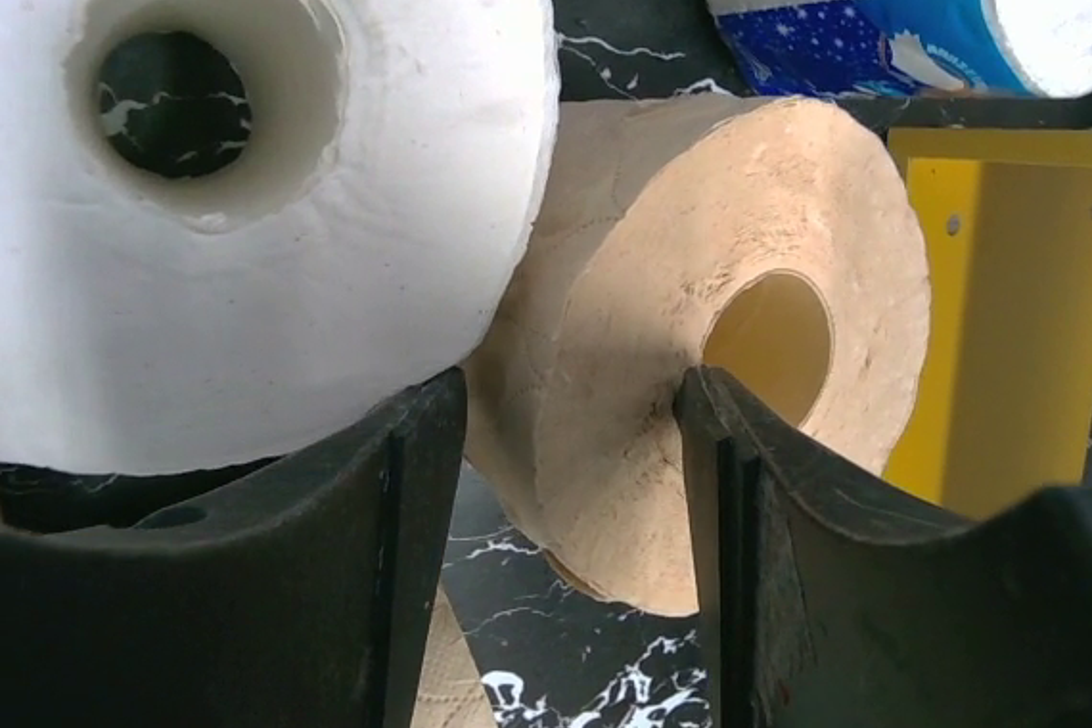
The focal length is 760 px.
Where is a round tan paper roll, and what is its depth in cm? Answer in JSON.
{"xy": [738, 234], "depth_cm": 14.1}
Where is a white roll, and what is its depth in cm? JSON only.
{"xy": [194, 324], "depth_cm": 10.4}
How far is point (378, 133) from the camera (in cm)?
11.3
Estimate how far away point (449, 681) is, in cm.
15.2
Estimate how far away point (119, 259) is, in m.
0.098
